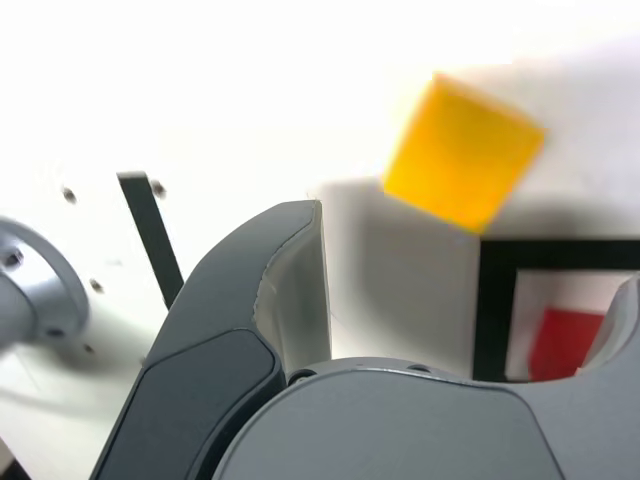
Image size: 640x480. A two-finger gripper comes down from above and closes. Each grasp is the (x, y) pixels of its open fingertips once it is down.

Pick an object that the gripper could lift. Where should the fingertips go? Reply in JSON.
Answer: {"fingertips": [[365, 91], [540, 192]]}

